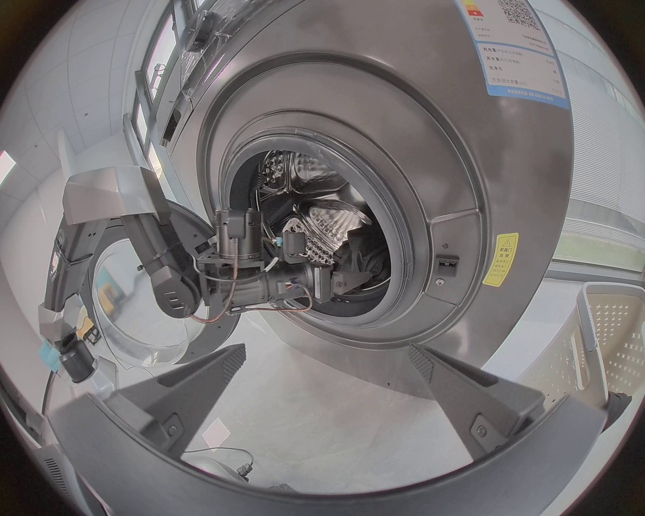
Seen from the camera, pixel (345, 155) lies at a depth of 13 centimeters.
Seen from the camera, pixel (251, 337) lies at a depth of 70 centimeters.
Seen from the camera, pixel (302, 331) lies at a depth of 44 centimeters.
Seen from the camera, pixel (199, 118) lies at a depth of 17 centimeters.
